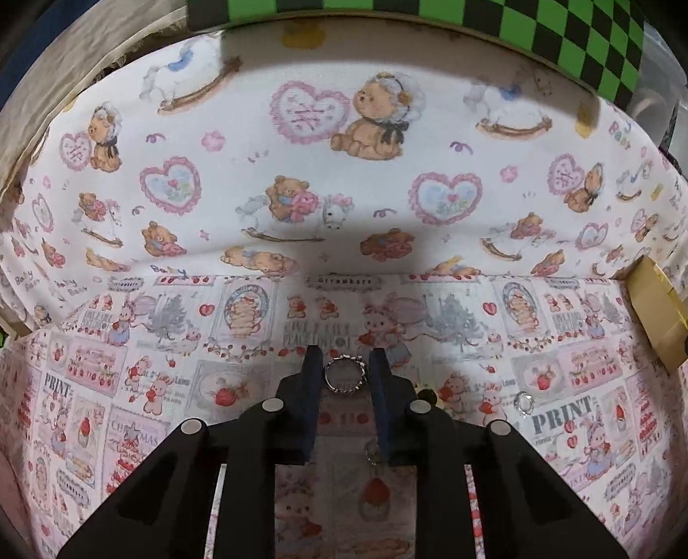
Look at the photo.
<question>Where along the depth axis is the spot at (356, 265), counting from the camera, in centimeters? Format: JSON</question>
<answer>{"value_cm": 15.6}</answer>
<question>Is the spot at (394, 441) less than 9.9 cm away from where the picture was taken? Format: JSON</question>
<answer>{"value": true}</answer>
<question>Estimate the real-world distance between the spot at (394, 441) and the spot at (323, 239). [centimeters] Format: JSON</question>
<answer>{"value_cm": 10.1}</answer>
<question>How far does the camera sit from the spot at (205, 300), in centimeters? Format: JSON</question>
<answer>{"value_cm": 15.0}</answer>
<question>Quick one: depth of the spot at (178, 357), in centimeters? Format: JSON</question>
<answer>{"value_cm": 12.3}</answer>
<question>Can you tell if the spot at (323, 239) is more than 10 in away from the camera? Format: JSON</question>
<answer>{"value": false}</answer>
